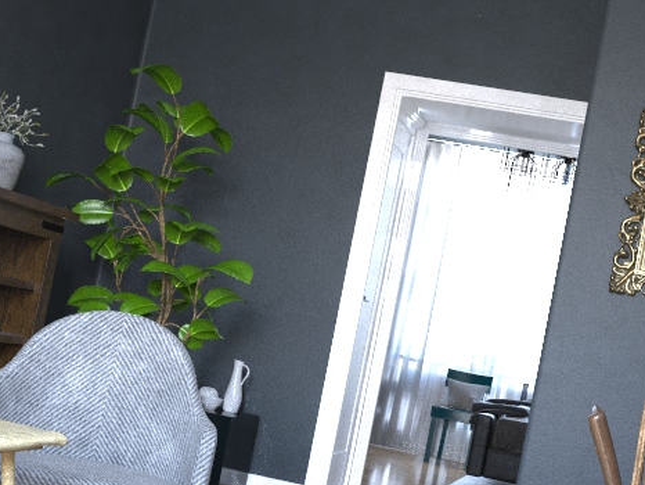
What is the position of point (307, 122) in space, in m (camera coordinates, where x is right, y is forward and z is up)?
(-0.07, 6.58, 0.63)

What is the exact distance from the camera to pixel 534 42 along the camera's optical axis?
6.35m

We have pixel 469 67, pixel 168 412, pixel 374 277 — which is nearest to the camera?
pixel 168 412

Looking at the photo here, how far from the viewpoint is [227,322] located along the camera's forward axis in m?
6.55

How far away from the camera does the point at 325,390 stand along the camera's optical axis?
6341 millimetres

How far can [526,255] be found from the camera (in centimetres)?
1072

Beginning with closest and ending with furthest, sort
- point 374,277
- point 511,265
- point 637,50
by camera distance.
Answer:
point 637,50 → point 374,277 → point 511,265

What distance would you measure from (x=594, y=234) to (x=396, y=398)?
5991 millimetres

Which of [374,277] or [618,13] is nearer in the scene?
[618,13]

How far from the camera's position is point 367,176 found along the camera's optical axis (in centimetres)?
643

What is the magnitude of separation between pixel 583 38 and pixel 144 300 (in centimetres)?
264

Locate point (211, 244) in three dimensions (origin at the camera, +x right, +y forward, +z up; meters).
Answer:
(-0.51, 5.72, -0.01)

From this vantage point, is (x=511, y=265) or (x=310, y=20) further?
(x=511, y=265)

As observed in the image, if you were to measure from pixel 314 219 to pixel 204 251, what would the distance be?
626 mm

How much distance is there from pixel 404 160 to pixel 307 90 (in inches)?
35.4

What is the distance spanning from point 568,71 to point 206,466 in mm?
3868

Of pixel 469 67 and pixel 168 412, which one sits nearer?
pixel 168 412

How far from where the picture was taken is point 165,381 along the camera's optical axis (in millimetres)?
3307

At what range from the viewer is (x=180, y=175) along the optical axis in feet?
22.0

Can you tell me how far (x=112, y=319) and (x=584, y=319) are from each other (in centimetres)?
231

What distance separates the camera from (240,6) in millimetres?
6747

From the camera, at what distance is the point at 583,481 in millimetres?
4921

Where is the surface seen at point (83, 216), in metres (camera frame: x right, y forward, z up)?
(-1.07, 5.61, 0.11)
